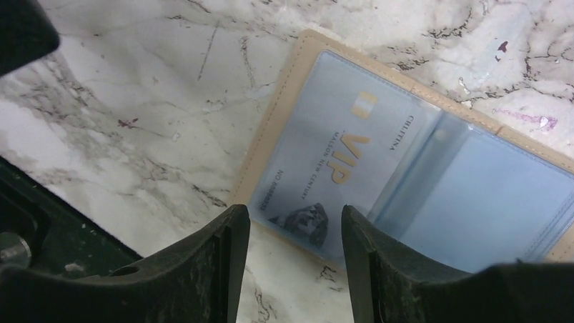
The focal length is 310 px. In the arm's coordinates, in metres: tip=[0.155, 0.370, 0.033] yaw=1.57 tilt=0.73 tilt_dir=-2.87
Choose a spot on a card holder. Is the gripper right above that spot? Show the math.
Card holder: at (367, 143)
Going straight down, the gripper lands at: (301, 204)
Error right in the image ≈ 0.033 m
Error up in the image ≈ 0.032 m
Image right, in the arm's axes = (cos(yaw), sin(yaw)) = (cos(1.57), sin(1.57)) = (0.001, 1.000)
Image up, in the arm's axes = (-sin(yaw), cos(yaw)) = (-1.000, 0.001)
Move = error right · image right + error up · image up = 0.033 · (0.001, 1.000) + 0.032 · (-1.000, 0.001) = (-0.032, 0.033) m
Target = tip + move = (0.155, 0.370) + (-0.032, 0.033) = (0.123, 0.403) m
Distance to move = √((-0.032)² + 0.033²) = 0.046 m
Lined up (within 0.02 m)? 0.046 ≥ 0.02, so no
